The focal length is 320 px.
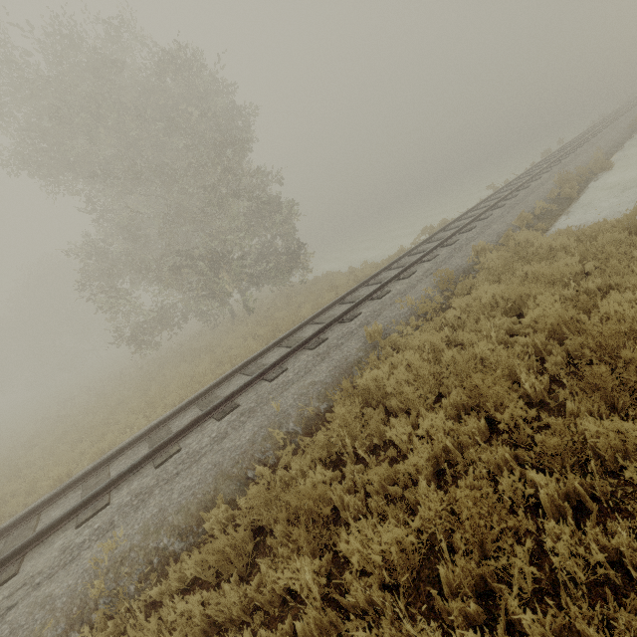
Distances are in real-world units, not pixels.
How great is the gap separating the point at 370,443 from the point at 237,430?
284 centimetres

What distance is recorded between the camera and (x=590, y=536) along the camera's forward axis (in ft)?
8.08

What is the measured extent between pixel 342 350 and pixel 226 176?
37.1 ft

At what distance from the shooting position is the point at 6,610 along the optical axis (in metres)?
4.52

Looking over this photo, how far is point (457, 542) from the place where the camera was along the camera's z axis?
2.97 metres

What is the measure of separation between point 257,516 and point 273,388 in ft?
10.0

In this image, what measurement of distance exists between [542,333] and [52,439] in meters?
18.0

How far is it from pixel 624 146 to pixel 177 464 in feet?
84.2

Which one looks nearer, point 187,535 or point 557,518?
point 557,518

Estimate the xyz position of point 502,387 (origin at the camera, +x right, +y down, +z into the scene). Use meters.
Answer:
(2.45, 0.92, 4.25)

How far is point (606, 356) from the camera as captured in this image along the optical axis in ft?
13.0

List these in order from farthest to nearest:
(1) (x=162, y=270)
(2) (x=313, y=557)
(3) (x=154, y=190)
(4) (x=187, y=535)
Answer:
(1) (x=162, y=270) → (3) (x=154, y=190) → (4) (x=187, y=535) → (2) (x=313, y=557)

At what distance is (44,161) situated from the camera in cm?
1555

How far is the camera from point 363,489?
4320 millimetres

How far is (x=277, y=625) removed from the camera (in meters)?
3.26

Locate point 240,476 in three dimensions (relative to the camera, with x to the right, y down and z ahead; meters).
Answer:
(-1.29, 2.61, 5.27)

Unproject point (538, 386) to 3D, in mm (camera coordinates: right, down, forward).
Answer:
(2942, 910, 4250)

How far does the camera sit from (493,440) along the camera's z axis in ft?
13.4

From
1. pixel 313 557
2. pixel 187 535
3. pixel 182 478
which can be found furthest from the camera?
pixel 182 478

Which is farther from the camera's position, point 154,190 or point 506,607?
point 154,190

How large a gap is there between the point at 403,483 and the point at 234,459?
2940 mm

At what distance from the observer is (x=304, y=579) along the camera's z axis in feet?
10.5

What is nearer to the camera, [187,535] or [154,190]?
[187,535]
